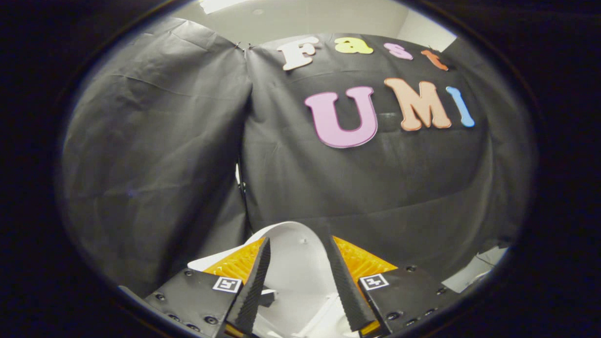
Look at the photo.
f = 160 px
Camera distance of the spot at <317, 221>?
0.604 metres

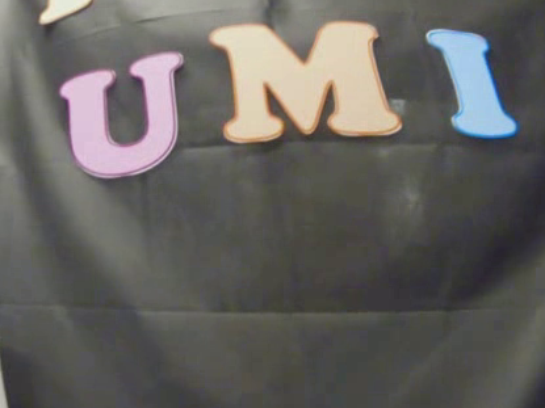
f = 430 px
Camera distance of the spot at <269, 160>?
0.798 metres

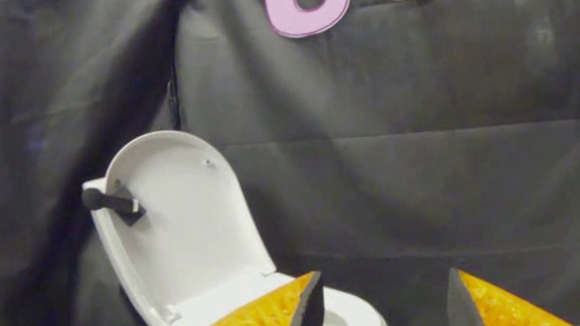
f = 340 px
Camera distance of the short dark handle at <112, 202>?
0.603 metres

